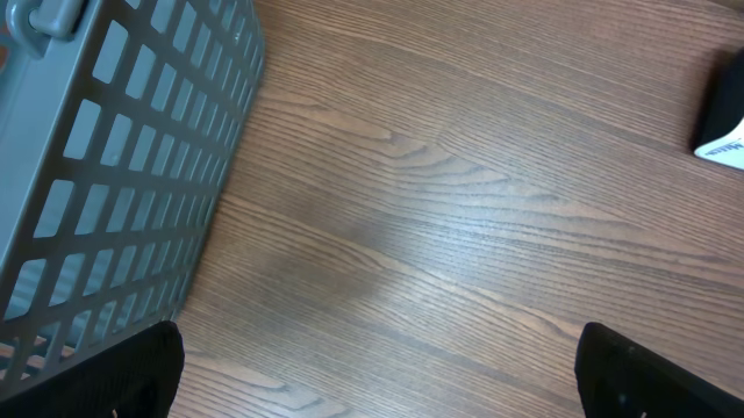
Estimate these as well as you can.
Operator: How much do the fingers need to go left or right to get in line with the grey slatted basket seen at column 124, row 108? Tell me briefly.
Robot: Approximately 4.8 in left.
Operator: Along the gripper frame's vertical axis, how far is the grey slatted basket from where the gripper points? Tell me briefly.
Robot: Around 1.4 in up, I think.
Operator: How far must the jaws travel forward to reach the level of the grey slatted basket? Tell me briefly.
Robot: 4.6 in along the approach axis.
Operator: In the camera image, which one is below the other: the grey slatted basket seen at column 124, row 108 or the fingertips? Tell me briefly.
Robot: The fingertips appear below the grey slatted basket seen at column 124, row 108 in the camera image.
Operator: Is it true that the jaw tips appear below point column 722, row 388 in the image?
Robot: No.
